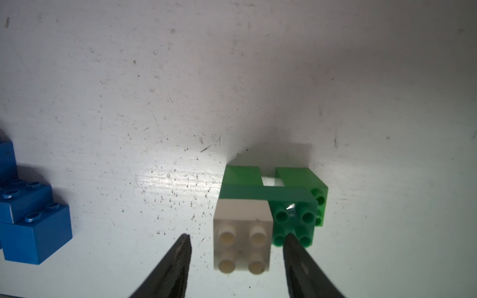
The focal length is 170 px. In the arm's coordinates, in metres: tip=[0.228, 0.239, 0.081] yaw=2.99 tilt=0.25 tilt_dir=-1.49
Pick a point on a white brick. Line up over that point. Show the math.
White brick: at (242, 240)
Where the gripper would land: (238, 242)
Error right in the image ≈ 0.002 m
Error up in the image ≈ 0.005 m
Image right, in the arm's axes = (cos(yaw), sin(yaw)) = (cos(2.99), sin(2.99)) = (-0.989, 0.151)
Image up, in the arm's axes = (-sin(yaw), cos(yaw)) = (-0.151, -0.989)
Move = error right · image right + error up · image up = 0.002 · (-0.989, 0.151) + 0.005 · (-0.151, -0.989) = (-0.003, -0.005) m
New position = tip + move = (0.228, 0.239) + (-0.003, -0.005) = (0.225, 0.234) m
Length of the move = √((-0.003)² + (-0.005)²) = 0.006 m
Lined up to begin with (within 0.02 m)? 0.006 < 0.02, so yes
